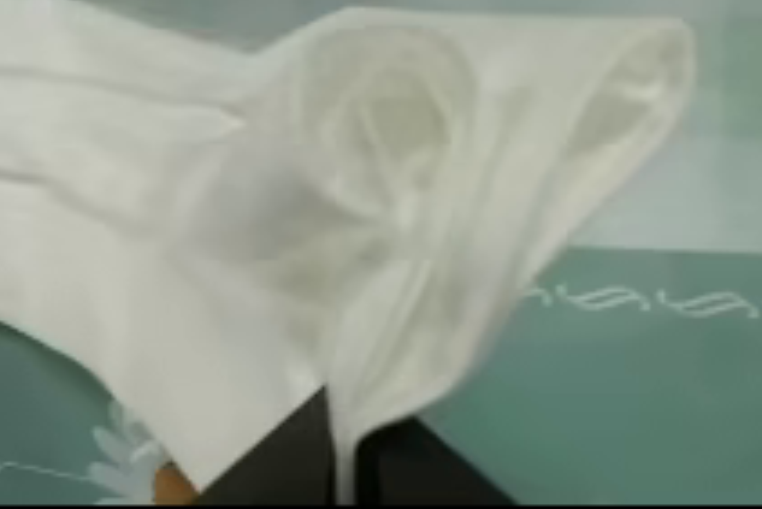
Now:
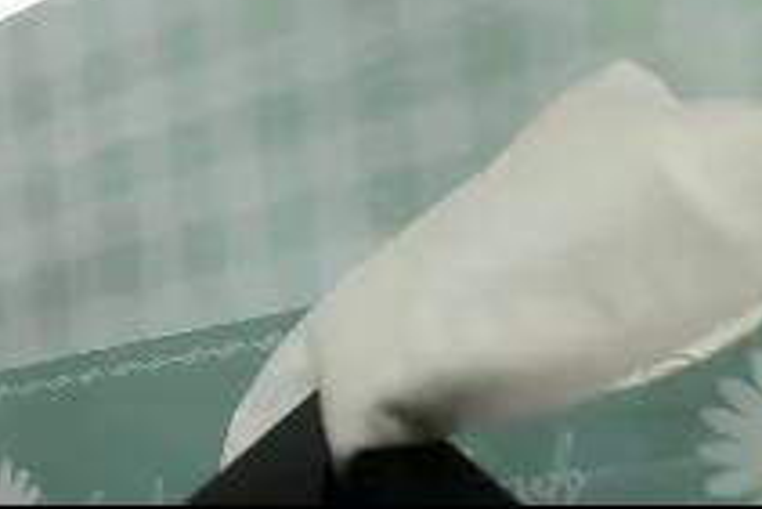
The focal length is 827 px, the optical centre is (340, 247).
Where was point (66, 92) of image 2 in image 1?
out of view
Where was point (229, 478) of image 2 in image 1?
on the gripper
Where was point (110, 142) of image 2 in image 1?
out of view
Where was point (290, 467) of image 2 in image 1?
on the gripper
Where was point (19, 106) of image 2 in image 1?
out of view
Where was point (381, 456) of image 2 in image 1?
on the gripper
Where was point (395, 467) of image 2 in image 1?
on the gripper
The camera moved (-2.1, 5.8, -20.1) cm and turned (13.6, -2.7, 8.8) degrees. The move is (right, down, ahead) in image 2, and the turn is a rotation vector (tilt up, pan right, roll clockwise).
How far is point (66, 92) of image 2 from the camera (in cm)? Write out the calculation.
Same point in image 1: out of view, so can't triangulate
Depth ≈ 67.6 cm
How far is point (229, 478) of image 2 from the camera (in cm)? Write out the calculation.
Same point in image 1: it moves with the camera, so can't triangulate
Depth ≈ 14.1 cm
